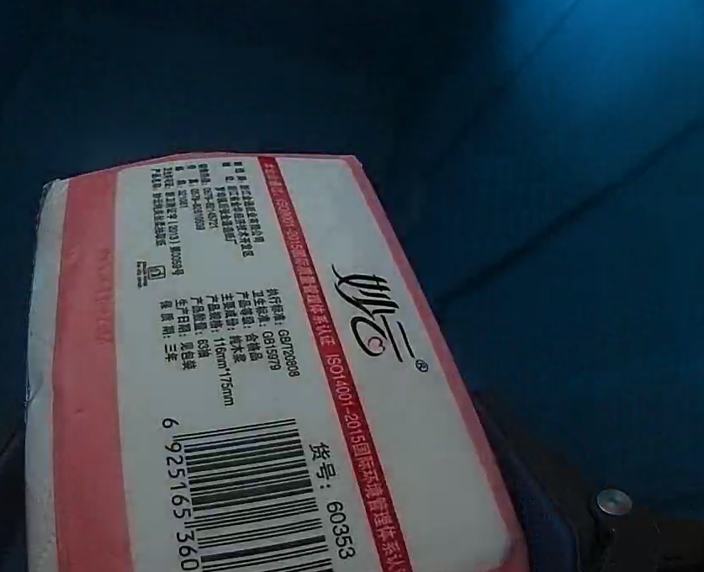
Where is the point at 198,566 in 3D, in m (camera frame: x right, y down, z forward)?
(-0.023, 0.046, 0.072)

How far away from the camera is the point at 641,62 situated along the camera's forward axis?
16.1 centimetres

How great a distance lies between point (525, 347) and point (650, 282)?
0.08m

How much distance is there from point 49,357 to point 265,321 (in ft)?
0.14

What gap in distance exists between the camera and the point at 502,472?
97 millimetres

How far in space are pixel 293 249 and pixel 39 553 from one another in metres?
0.08

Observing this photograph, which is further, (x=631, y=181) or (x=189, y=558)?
(x=631, y=181)

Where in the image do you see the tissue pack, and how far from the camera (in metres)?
(264,412), 0.091 metres

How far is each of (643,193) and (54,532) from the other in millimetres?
188

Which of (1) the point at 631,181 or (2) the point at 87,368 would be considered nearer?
(2) the point at 87,368

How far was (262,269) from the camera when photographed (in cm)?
10.9

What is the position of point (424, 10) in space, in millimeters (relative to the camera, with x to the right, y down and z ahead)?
(66, -217, 374)

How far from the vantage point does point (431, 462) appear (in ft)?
0.30

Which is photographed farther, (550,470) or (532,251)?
(532,251)

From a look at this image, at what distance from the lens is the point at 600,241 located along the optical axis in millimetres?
181

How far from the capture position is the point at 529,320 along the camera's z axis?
219mm

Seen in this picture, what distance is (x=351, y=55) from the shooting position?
14.55 inches

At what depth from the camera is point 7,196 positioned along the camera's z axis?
0.27 metres
